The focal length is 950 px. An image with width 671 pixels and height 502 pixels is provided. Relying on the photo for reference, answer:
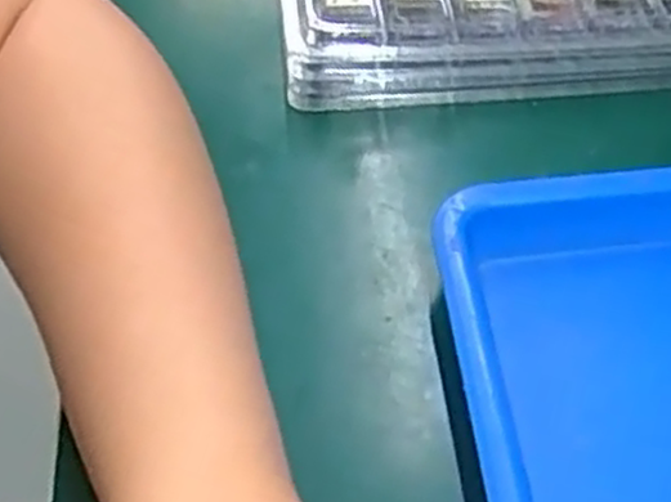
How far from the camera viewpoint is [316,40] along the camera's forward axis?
370 mm

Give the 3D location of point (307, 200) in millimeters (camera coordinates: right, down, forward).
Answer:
(-11, -20, 383)

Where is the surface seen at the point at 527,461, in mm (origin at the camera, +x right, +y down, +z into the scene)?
(58, 64, 286)

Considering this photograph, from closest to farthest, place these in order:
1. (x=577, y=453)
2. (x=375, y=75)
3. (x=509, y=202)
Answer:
(x=577, y=453) → (x=509, y=202) → (x=375, y=75)

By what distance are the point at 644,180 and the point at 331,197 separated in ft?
0.406

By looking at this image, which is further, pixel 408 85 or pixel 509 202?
pixel 408 85

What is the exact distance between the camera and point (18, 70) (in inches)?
11.59

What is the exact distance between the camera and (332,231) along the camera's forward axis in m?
0.386

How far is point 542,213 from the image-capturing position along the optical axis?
31.8 centimetres

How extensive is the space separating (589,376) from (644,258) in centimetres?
5.2

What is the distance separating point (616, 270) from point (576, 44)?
107 mm

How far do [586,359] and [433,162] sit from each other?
0.367 feet

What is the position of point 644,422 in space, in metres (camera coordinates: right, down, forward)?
(0.098, 0.055, 0.293)

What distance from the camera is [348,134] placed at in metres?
0.386

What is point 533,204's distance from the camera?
317mm

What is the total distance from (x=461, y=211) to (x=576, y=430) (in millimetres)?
79

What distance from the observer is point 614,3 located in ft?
1.257

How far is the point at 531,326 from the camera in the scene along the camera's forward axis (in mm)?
307

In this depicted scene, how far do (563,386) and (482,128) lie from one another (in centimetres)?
12.5

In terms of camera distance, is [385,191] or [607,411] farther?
[385,191]

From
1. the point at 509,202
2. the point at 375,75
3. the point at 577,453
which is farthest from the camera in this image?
the point at 375,75

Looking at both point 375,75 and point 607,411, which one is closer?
point 607,411

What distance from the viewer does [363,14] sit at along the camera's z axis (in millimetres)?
375
